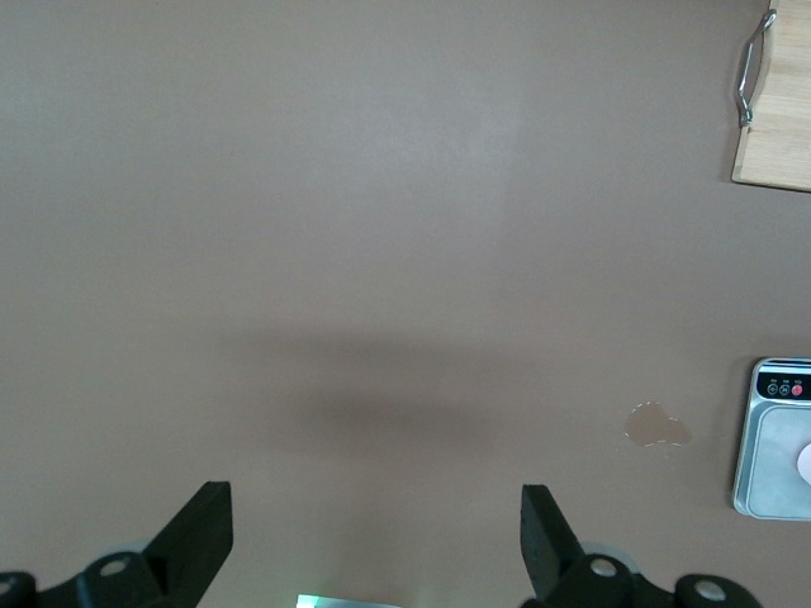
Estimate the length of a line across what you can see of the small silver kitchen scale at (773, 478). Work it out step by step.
Actual size ≈ 19.5 cm
Edges: (772, 359), (772, 518)
Apparent size = 518 - 359 = 159 px
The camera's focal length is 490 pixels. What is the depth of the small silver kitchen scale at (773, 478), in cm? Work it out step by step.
Depth = focal length · actual size / apparent size = 490 · 19.5 / 159 = 60.1 cm
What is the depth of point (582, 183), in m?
0.557
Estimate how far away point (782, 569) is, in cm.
64.0
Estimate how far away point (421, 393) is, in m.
0.603
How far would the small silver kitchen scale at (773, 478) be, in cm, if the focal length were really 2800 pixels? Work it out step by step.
Depth = focal length · actual size / apparent size = 2800 · 19.5 / 159 = 343.4 cm
